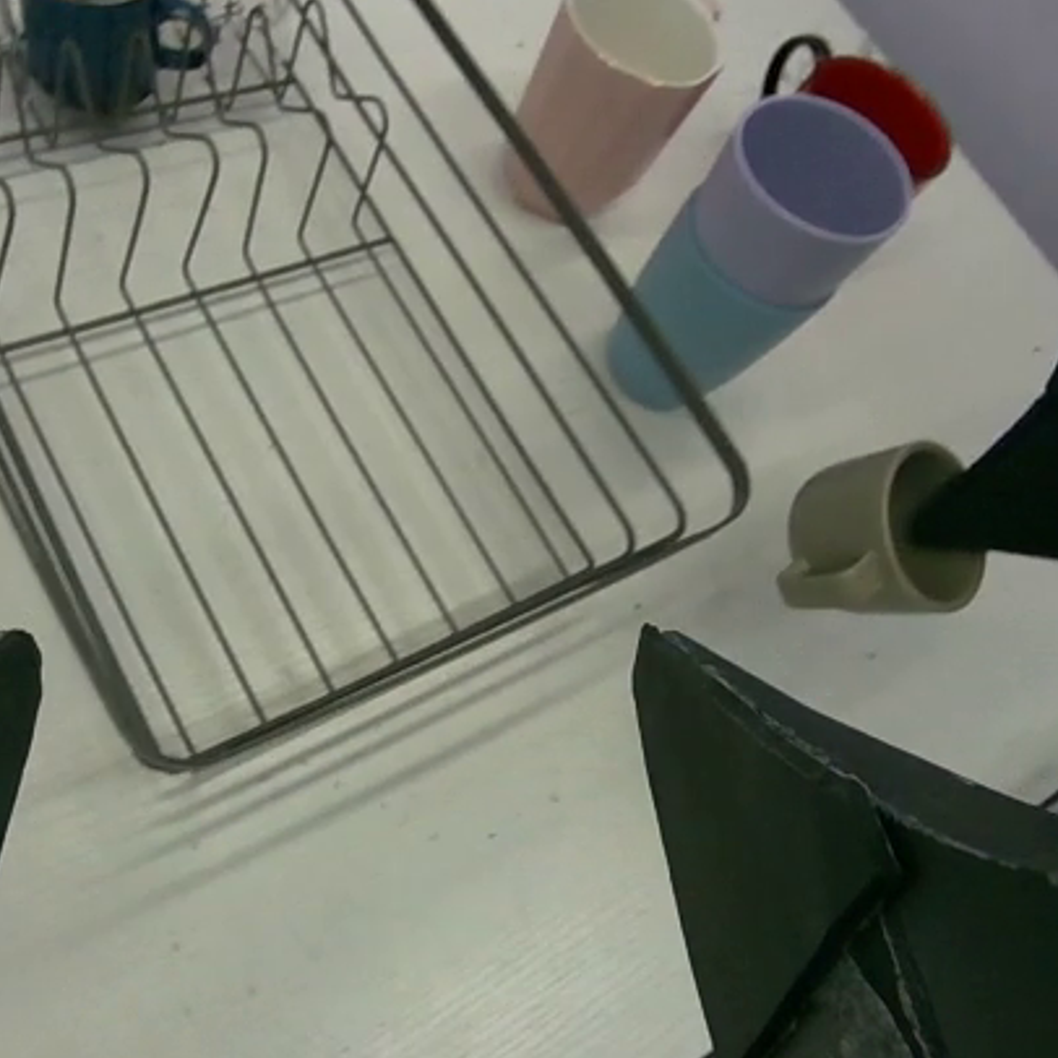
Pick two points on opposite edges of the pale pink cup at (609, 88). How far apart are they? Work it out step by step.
Physical span ≈ 7.5 cm
Endpoints: (541, 55), (679, 123)
Span in pixels = sqrt((679 - 541)^2 + (123 - 55)^2) = 154 px
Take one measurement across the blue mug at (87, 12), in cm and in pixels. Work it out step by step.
Physical span ≈ 7.5 cm
Endpoints: (24, 20), (187, 2)
Span in pixels = sqrt((187 - 24)^2 + (20 - 2)^2) = 164 px
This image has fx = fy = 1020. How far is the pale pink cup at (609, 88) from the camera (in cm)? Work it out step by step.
Distance from the camera = focal length * physical span / span in pixels = 1020 * 7.5 / 154 = 49.7 cm
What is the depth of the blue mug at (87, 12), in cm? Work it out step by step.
Distance from the camera = focal length * physical span / span in pixels = 1020 * 7.5 / 164 = 46.6 cm
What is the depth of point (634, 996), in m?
0.40
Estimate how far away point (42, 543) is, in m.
0.41
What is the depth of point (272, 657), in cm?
42.1
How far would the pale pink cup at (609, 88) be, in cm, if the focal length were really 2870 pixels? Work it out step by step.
Distance from the camera = focal length * physical span / span in pixels = 2870 * 7.5 / 154 = 139.8 cm
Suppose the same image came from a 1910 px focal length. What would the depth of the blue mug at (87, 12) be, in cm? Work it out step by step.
Distance from the camera = focal length * physical span / span in pixels = 1910 * 7.5 / 164 = 87.3 cm
